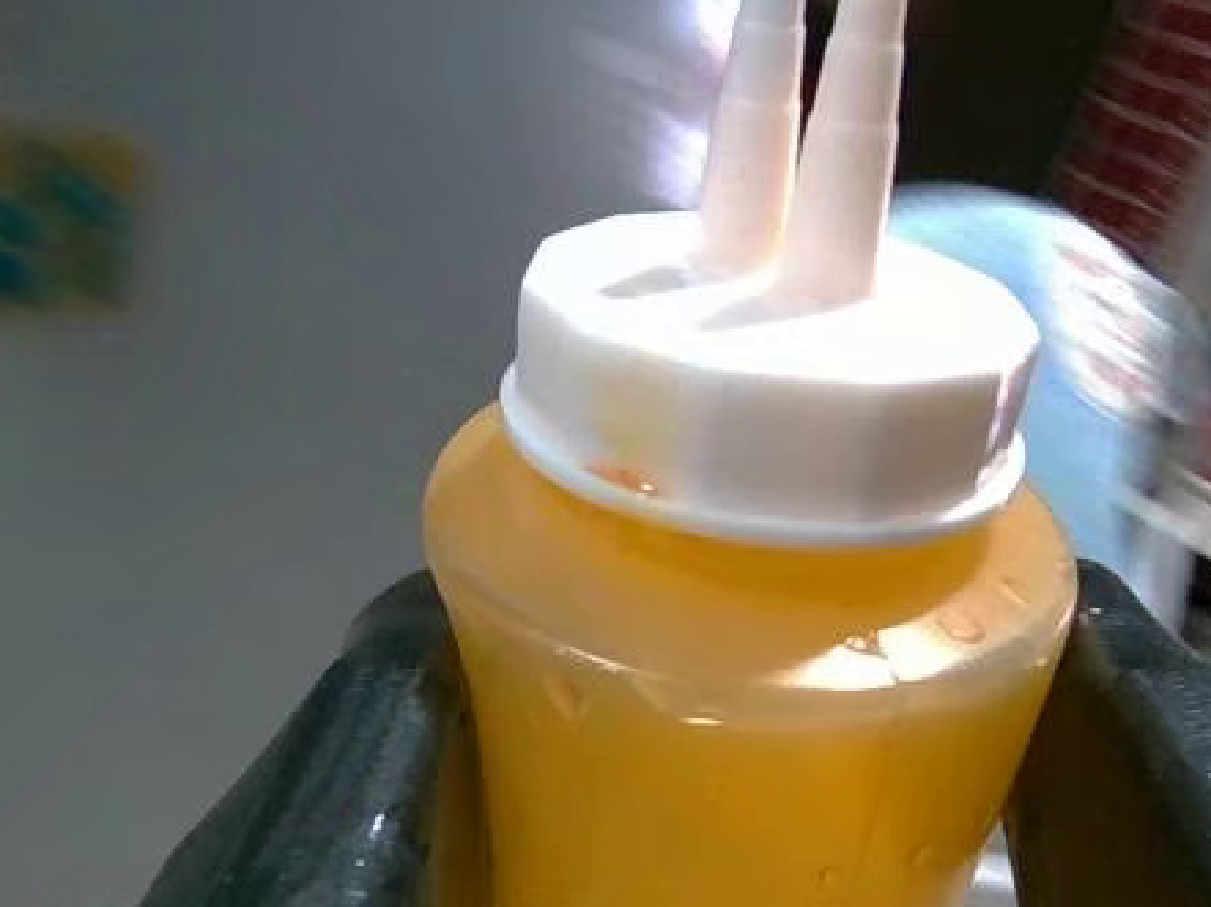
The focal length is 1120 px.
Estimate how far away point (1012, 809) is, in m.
0.09
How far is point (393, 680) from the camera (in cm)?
7.0
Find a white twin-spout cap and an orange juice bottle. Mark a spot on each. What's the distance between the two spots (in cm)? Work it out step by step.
White twin-spout cap: at (746, 368), depth: about 6.0 cm
Orange juice bottle: at (746, 557), depth: about 6.7 cm
Offset across the image: about 1.0 cm
Depth offset = 6.7 - 6.0 = 0.7 cm
Straight-line distance = sqrt(offset across the image^2 + depth offset^2) = sqrt(1.0^2 + 0.7^2) = 1.2 cm
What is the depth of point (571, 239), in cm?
7.7
